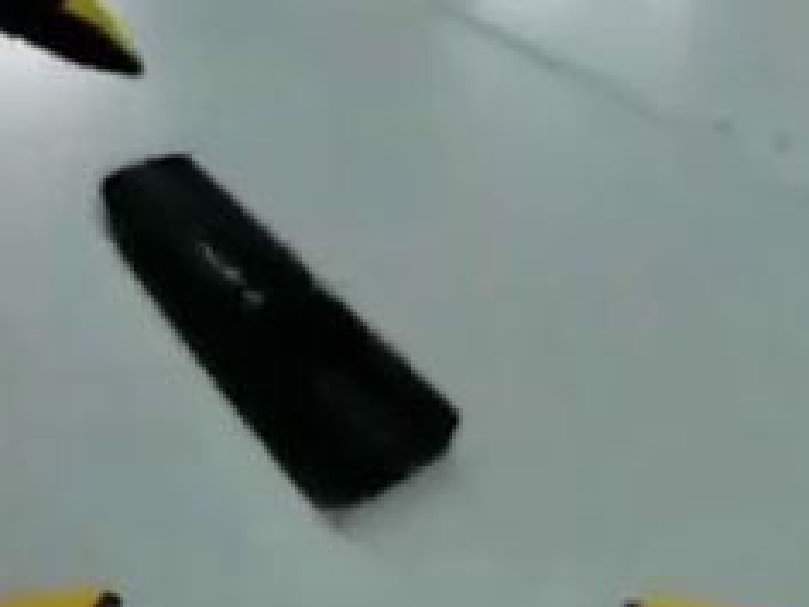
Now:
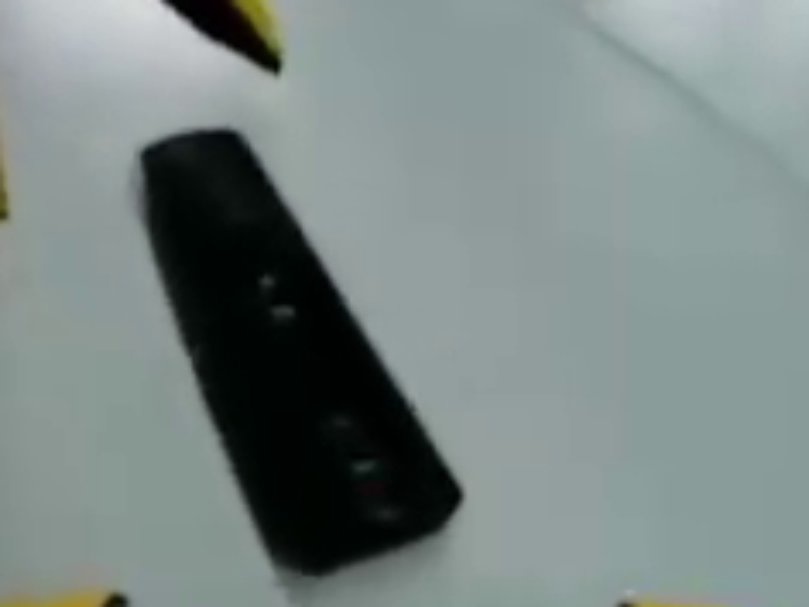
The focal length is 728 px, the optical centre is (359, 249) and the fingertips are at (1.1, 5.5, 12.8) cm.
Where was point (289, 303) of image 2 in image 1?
[258, 289]
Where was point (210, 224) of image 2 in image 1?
[175, 234]
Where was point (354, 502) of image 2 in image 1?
[359, 441]
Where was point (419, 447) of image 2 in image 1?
[410, 385]
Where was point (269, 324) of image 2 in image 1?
[243, 308]
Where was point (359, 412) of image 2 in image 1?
[347, 369]
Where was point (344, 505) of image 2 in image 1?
[354, 443]
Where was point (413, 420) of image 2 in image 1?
[399, 363]
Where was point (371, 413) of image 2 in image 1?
[359, 367]
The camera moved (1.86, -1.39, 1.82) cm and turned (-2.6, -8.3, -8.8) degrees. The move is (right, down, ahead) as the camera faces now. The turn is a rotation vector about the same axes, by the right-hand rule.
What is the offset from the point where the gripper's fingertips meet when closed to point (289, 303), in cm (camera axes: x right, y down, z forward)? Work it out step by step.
Same point in image 1: (258, 289)
Lens distortion: small
With the camera's turn undone = (258, 289) rotated by (2.6, 8.3, 8.8) degrees = (361, 248)
Disparity in x = 361 − 289 = 72 px
Pixels from centre = 361 − 359 = 2 px
Depth = (focal length × move right − pixels from centre × move ahead) ÷ disparity = (728 × 1.86 − 2 × 1.82) ÷ 72 = (1354.08 − 3.64) ÷ 72 = 1350.44 ÷ 72 = 18.8 cm
Right of the camera = (x − centre x) × depth ÷ focal length = (289 − 359) × 18.8 ÷ 728 = -1.8 cm
Down from the camera = (y − centre y) × depth ÷ focal length = (303 − 249) × 18.8 ÷ 728 = 1.4 cm
Offset = (right, down, depth) − fingertips = (-1.8, 1.4, 18.8) − (1.1, 5.5, 12.8) = (-2.9, -4.1, 6.0) cm
If I closed now, would that point be between the fingertips? no
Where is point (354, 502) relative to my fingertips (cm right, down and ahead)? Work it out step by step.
Same point in image 1: (359, 441)
Lens distortion: small
With the camera's turn undone = (359, 441) rotated by (2.6, 8.3, 8.8) degrees = (437, 413)
Disparity in y = 413 − 502 = -89 px
Pixels from centre = 413 − 249 = 164 px
Depth = (focal length × move down − pixels from centre × move ahead) ÷ disparity = (728 × (-1.39) − 164 × 1.82) ÷ (-89) = (-1011.92 − 298.48) ÷ (-89) = -1310.4 ÷ (-89) = 14.7 cm
Right of the camera ≈ -0.1 cm
Down from the camera ≈ 5.3 cm
Offset = (right, down, depth) − fingertips = (-0.1, 5.3, 14.7) − (1.1, 5.5, 12.8) = (-1.2, -0.2, 1.9) cm
If I closed now, would that point be between the fingertips? no
